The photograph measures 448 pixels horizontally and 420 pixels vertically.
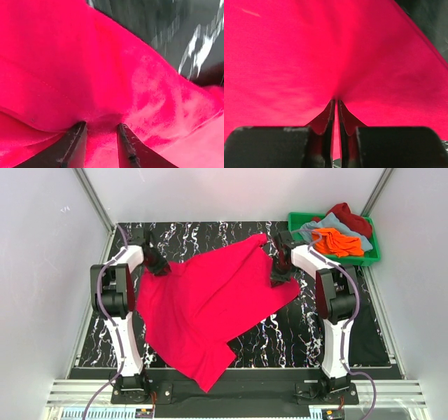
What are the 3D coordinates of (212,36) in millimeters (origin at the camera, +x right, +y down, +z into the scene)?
(64, -30, 162)

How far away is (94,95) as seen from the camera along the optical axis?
0.13m

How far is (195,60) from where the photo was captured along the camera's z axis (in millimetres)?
166

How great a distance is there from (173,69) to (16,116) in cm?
9.3

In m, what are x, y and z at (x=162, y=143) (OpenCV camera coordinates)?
(0.036, 0.044, 0.181)

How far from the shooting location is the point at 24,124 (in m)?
0.12

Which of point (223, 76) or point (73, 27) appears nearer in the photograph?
point (73, 27)

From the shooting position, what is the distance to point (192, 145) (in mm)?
213

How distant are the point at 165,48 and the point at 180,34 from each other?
0.01 metres

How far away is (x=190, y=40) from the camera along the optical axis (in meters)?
0.16

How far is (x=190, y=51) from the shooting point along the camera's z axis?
0.16m

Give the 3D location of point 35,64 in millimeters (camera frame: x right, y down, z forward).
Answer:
(-35, -9, 115)

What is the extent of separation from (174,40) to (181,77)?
0.95 inches

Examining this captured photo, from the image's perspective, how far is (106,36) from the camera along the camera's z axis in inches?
4.96

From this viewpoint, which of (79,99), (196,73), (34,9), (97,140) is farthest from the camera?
(196,73)

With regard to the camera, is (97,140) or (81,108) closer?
(81,108)

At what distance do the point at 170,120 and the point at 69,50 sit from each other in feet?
0.27

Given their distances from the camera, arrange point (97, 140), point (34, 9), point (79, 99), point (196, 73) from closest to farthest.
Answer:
point (34, 9)
point (79, 99)
point (97, 140)
point (196, 73)

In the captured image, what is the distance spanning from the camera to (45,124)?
5.00 inches

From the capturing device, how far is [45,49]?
11.4cm

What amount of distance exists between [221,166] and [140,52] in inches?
7.08

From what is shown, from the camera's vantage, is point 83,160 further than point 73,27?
Yes

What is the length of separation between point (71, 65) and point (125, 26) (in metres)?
0.04
